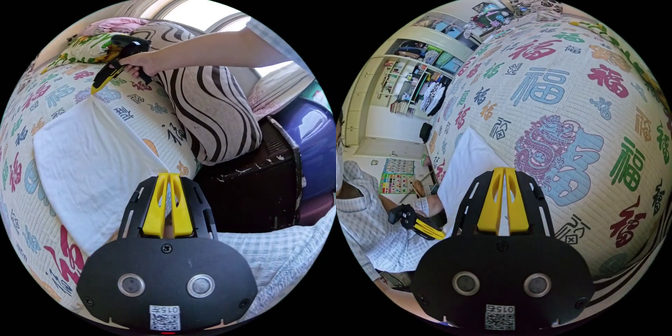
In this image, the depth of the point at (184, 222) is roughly 0.07 meters.
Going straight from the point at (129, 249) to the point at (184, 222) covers 0.04 meters.
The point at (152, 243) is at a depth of 0.05 meters.
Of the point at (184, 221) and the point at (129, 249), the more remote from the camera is the point at (184, 221).
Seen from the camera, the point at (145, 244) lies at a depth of 0.05 meters.
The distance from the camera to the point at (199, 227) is 0.06 meters.
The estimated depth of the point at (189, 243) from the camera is 0.05 meters.
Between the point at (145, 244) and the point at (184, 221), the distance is 0.03 meters.
